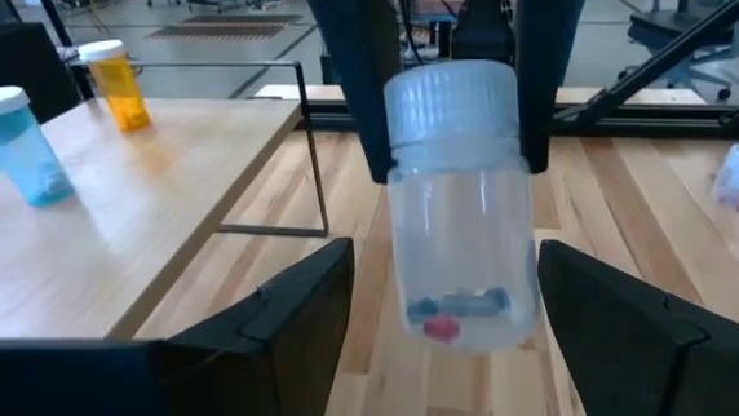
the cap located at <448, 98> breadth:
0.6 inches
length estimate for the cap located at <448, 98>:
1.2 inches
the cap located at <448, 98> to the yellowish bottle located at <101, 54> dist:
11.8 inches
camera depth of the yellowish bottle:
11.1 inches
the cap located at <448, 98> z-depth:
3.6 inches
